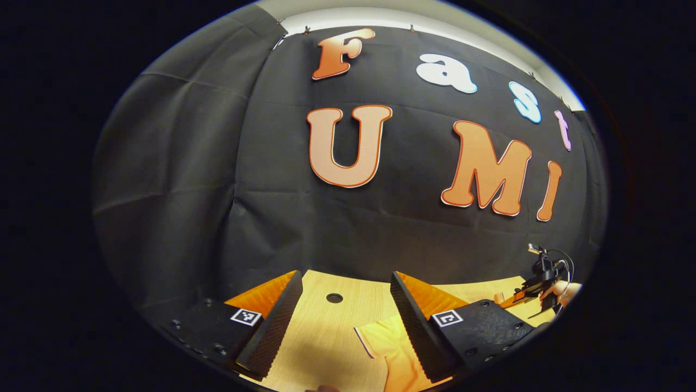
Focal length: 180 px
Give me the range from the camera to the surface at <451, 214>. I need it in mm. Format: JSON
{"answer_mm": 510}
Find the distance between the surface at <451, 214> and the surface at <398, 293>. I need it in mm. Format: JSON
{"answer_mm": 497}
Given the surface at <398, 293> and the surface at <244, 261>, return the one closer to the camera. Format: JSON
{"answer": "surface at <398, 293>"}
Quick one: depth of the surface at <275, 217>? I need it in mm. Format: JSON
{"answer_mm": 609}
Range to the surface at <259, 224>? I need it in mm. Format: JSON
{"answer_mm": 597}
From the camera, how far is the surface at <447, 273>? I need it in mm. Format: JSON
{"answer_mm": 577}
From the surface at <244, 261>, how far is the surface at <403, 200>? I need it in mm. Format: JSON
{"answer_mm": 666}
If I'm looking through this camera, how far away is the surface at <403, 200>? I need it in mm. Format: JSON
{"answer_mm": 545}
